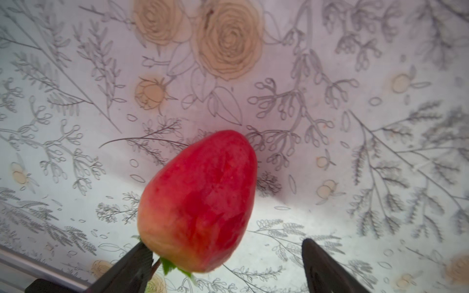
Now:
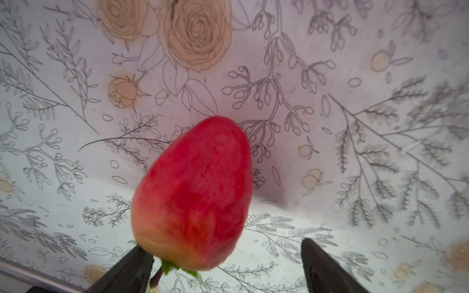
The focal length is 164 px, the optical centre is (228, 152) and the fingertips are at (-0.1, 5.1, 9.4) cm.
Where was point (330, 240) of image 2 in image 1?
[339, 248]
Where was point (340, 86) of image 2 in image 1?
[361, 104]
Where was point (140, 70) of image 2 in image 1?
[169, 75]
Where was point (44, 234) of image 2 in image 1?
[55, 227]
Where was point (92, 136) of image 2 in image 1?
[114, 135]
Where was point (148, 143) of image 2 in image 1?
[170, 145]
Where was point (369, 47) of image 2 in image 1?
[392, 70]
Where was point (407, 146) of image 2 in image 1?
[419, 164]
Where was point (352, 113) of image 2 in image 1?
[370, 130]
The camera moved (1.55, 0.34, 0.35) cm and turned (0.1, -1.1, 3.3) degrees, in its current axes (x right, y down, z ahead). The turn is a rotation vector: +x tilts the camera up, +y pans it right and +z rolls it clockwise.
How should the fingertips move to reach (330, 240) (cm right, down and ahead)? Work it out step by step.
Match in image 1: (339, 248)
Lens distortion: small
Corrected for the turn = (339, 248) rotated by (-0.1, 1.1, -3.3) degrees = (349, 243)
Parallax in x = 349 - 330 = 19 px
Pixels from centre = 349 - 228 = 121 px
Depth = (focal length × move right - pixels from centre × move ahead) / parallax = (164 × 1.55 - 121 × 0.35) / 19 = (254.2 - 42.35) / 19 = 211.85 / 19 = 11.2 cm
Right of the camera ≈ 7.0 cm
Down from the camera ≈ 5.6 cm
Offset = (right, down, depth) - fingertips = (7.0, 5.6, 11.2) - (-0.1, 5.1, 9.4) = (7.1, 0.5, 1.8) cm
Between the fingers? no
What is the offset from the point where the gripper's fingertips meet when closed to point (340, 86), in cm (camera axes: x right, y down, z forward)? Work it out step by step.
Match in image 1: (361, 104)
Lens distortion: small
Corrected for the turn = (361, 104) rotated by (-0.1, 1.1, -3.3) degrees = (363, 96)
Parallax in x = 363 - 340 = 23 px
Pixels from centre = 363 - 228 = 135 px
Depth = (focal length × move right - pixels from centre × move ahead) / parallax = (164 × 1.55 - 135 × 0.35) / 23 = (254.2 - 47.25) / 23 = 206.95 / 23 = 9.0 cm
Right of the camera ≈ 6.2 cm
Down from the camera ≈ -3.4 cm
Offset = (right, down, depth) - fingertips = (6.2, -3.4, 9.0) - (-0.1, 5.1, 9.4) = (6.3, -8.5, -0.4) cm
Between the fingers? no
